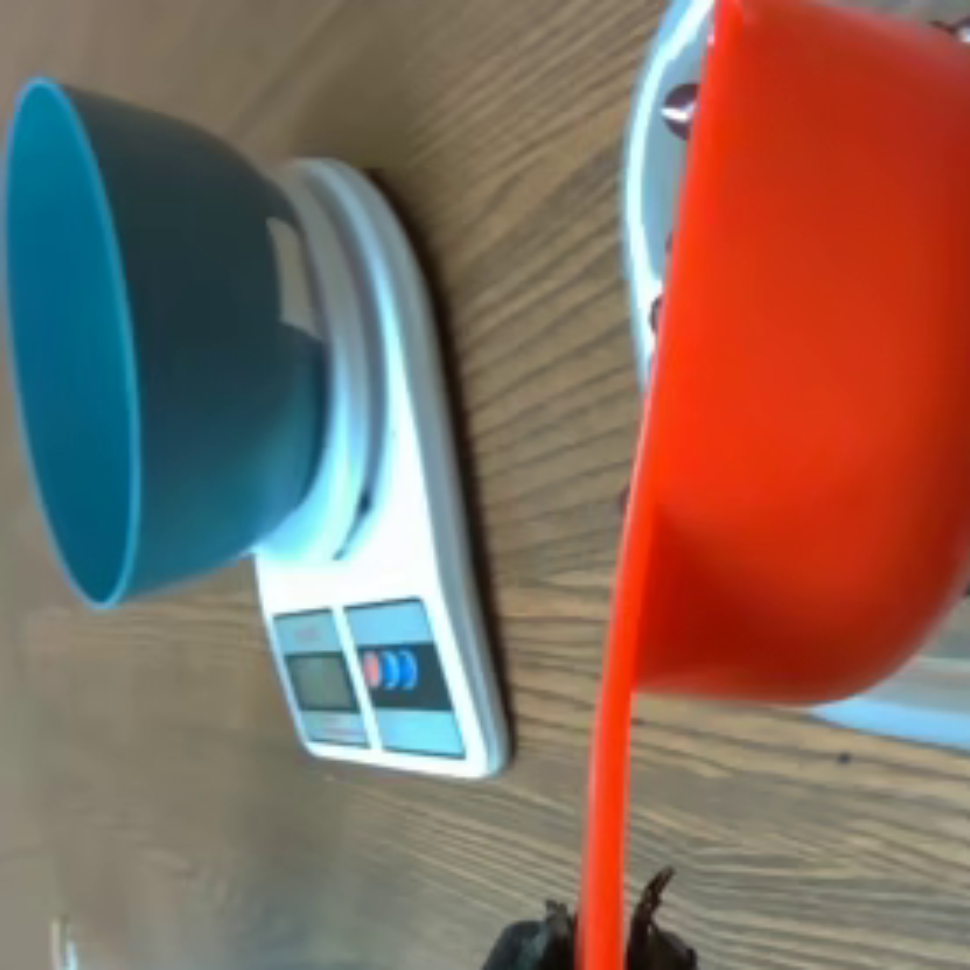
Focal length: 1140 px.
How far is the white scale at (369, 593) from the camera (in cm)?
39.2
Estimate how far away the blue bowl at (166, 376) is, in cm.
33.3
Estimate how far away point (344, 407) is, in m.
0.356
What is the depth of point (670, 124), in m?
0.168
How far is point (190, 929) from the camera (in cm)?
73.1
